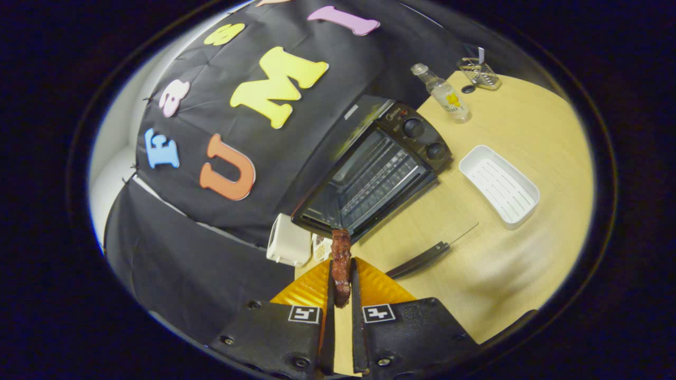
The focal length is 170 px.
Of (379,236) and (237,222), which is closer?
(379,236)

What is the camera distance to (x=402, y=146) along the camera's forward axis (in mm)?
276

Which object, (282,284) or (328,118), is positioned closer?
(328,118)

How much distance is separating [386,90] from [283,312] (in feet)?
2.35

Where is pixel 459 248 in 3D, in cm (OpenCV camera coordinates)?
(19.6, 10.0, 21.2)

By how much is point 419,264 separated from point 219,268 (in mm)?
900

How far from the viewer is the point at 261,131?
595 mm

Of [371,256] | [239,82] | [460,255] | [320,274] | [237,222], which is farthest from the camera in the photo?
[237,222]

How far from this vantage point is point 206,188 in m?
0.71

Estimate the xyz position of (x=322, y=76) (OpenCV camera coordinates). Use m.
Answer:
(-0.060, -0.493, 0.481)

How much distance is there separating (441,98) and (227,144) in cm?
79.0

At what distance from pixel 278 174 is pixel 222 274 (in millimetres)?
668

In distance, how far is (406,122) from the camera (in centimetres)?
23.9

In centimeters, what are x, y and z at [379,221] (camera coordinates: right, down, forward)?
(9.8, 7.4, 39.1)

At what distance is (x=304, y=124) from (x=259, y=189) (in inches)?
15.96

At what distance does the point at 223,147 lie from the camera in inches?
23.79

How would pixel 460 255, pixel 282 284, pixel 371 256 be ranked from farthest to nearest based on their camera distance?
pixel 282 284 > pixel 371 256 > pixel 460 255

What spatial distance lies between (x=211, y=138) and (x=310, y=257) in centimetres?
73.8

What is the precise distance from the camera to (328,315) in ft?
0.20

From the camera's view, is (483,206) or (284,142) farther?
(284,142)

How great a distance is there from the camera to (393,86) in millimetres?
504

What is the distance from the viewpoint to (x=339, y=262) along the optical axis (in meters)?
0.11

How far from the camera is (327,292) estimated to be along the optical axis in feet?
0.27
